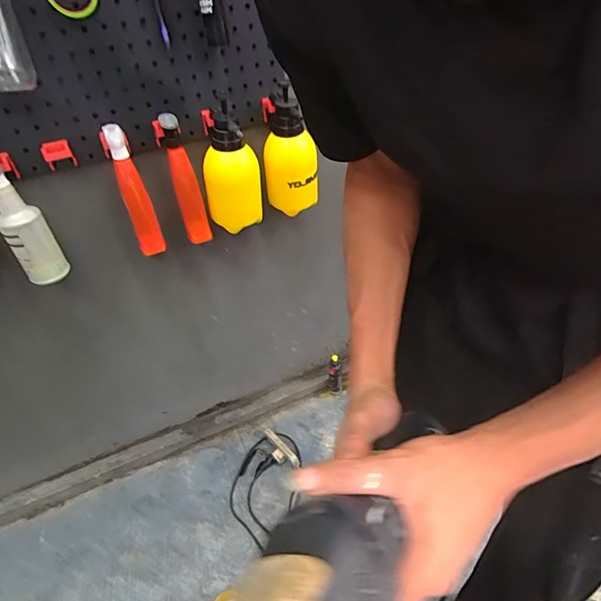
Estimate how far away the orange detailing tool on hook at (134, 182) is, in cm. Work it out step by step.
Edges: (109, 123), (156, 254)
Actual size ≈ 31.1 cm
Apparent size = sqrt((156 - 109)^2 + (254 - 123)^2) = 139 px
Focal length ≈ 420 px
Depth = focal length * actual size / apparent size = 420 * 31.1 / 139 = 94.0 cm
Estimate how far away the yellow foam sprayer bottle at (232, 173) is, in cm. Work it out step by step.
Edges: (219, 95), (240, 231)
Actual size ≈ 32.2 cm
Apparent size = sqrt((240 - 219)^2 + (231 - 95)^2) = 138 px
Depth = focal length * actual size / apparent size = 420 * 32.2 / 138 = 98.0 cm
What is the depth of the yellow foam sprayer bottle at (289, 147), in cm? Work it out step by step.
Edges: (287, 79), (289, 217)
Actual size ≈ 33.5 cm
Apparent size = sqrt((289 - 287)^2 + (217 - 79)^2) = 138 px
Depth = focal length * actual size / apparent size = 420 * 33.5 / 138 = 102.0 cm
